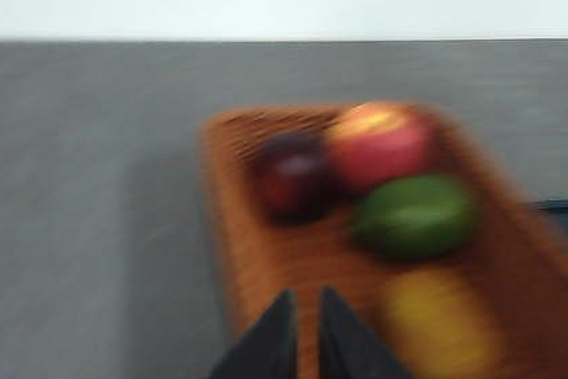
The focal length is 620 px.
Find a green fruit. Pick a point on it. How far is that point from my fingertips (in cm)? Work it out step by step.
Where the fingertips would meet: at (313, 307), depth ≈ 12.3 cm
Green fruit: at (414, 218), depth ≈ 38.8 cm
Forward = object depth - fingertip depth = 38.8 - 12.3 = 26.5 cm
Right of the fingertips ≈ 6.6 cm
Down from the fingertips ≈ 0.8 cm
Total distance = √(forward² + right² + down²) = √(26.5² + 6.6² + 0.8²) = 27.3 cm
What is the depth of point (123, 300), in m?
0.378
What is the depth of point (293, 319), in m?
0.110
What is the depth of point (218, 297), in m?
0.386
